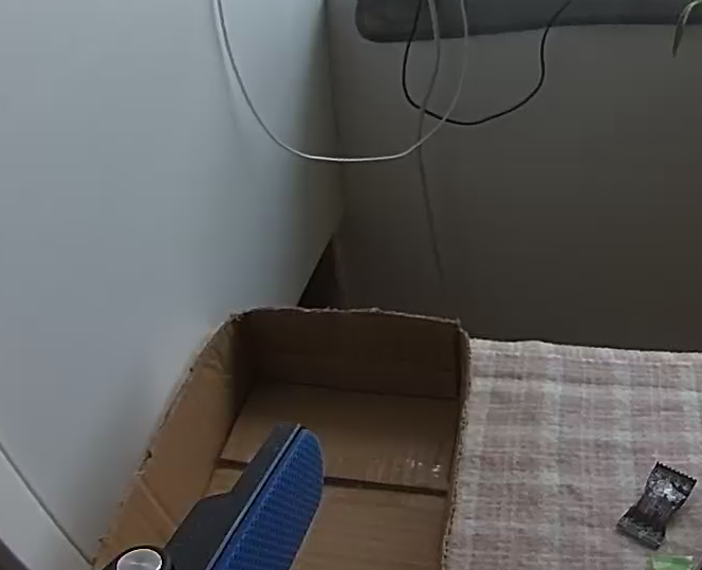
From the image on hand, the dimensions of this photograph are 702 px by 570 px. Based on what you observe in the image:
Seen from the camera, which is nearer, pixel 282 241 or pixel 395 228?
pixel 282 241

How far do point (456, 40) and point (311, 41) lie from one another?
169 mm

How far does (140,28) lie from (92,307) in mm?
185

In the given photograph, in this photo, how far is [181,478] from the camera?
0.377m

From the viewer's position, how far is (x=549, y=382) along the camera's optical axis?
1.419 feet

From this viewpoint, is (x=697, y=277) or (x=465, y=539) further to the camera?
(x=697, y=277)

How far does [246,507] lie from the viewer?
0.098 metres

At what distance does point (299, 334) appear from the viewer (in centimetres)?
44.4

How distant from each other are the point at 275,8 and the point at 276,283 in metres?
0.282

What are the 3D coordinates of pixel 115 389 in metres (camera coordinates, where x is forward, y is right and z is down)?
(0.422, -0.164, 0.070)

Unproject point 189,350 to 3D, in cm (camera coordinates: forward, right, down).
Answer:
(52.3, -13.4, 5.3)

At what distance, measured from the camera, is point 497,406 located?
425 millimetres

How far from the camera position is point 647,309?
839 mm

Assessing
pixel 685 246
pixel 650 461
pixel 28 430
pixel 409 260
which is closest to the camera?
pixel 28 430

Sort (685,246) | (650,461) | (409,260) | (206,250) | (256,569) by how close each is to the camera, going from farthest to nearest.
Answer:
(409,260) > (685,246) > (206,250) > (650,461) > (256,569)

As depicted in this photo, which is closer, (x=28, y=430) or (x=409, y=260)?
(x=28, y=430)

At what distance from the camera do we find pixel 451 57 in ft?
2.379

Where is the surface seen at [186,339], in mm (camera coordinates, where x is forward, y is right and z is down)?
(516, -135, 44)

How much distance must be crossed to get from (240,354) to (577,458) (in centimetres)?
23.5

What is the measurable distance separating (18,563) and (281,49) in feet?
1.711

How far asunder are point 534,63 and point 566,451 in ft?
1.598

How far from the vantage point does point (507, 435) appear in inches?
15.89

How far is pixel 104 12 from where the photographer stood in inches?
14.47
